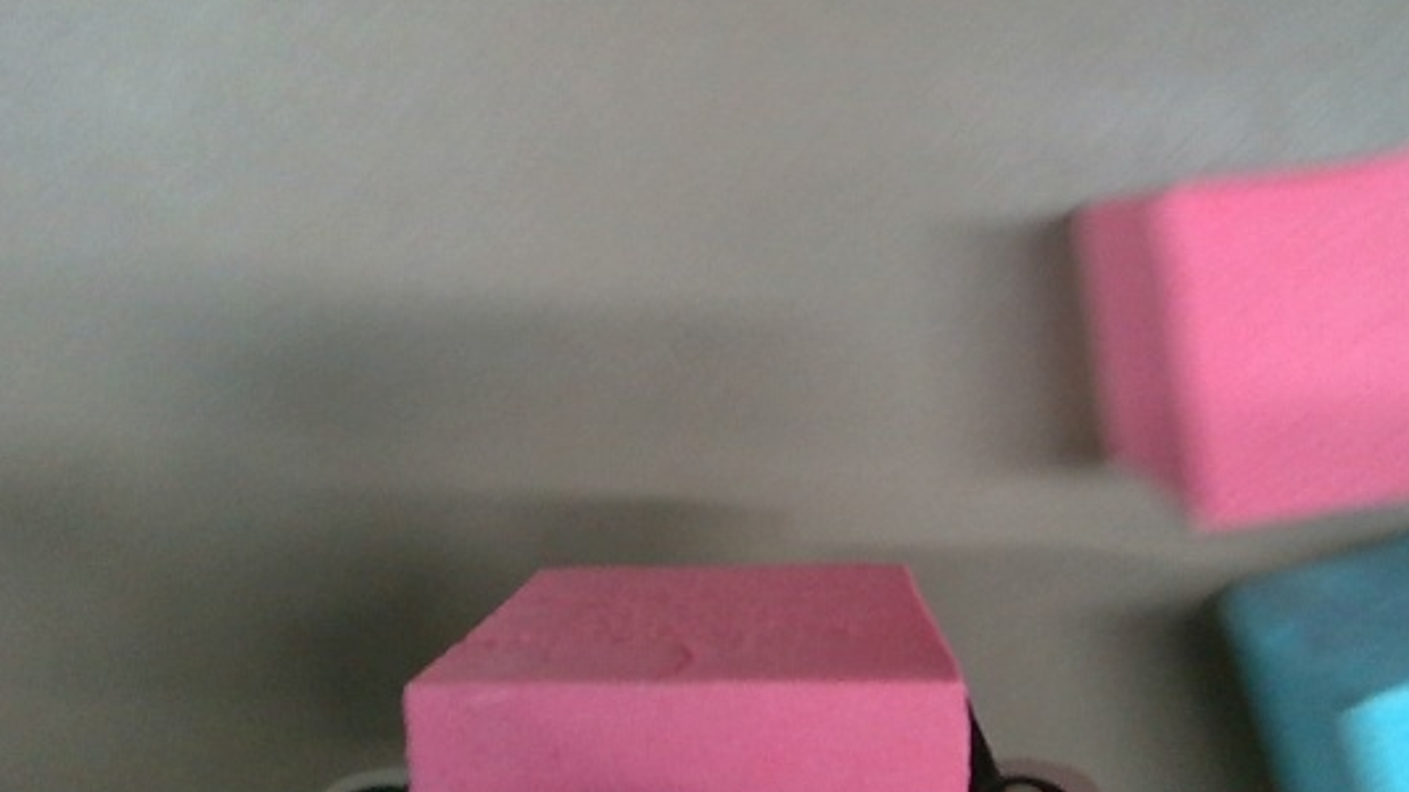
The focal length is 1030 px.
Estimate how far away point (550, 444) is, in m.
0.240
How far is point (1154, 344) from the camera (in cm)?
19.3
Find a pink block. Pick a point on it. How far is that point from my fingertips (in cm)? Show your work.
Where the fingertips would meet: pixel (722, 695), depth ≈ 16.4 cm
Pink block: pixel (711, 756), depth ≈ 10.9 cm
Ahead = object depth − fingertip depth = 10.9 − 16.4 = -5.5 cm
Right of the fingertips ≈ 0.2 cm
Down from the fingertips ≈ -1.4 cm
Distance = √(ahead² + right² + down²) = √((-5.5)² + 0.2² + (-1.4)²) = 5.7 cm
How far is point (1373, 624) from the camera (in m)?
0.203
